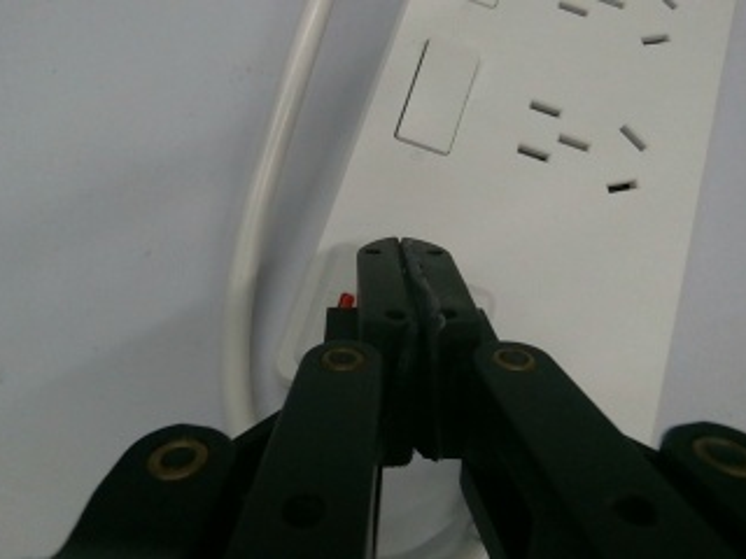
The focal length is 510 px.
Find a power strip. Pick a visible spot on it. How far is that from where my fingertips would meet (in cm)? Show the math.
Where the fingertips would meet: pixel (411, 289), depth ≈ 11.2 cm
Power strip: pixel (528, 157), depth ≈ 12.1 cm
Ahead = object depth − fingertip depth = 12.1 − 11.2 = 0.9 cm
Right of the fingertips ≈ 2.9 cm
Down from the fingertips ≈ -3.2 cm
Straight-line distance = √(ahead² + right² + down²) = √(0.9² + 2.9² + (-3.2)²) = 4.4 cm
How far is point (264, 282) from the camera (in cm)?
13.5
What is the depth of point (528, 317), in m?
0.11
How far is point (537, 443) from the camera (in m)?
0.06
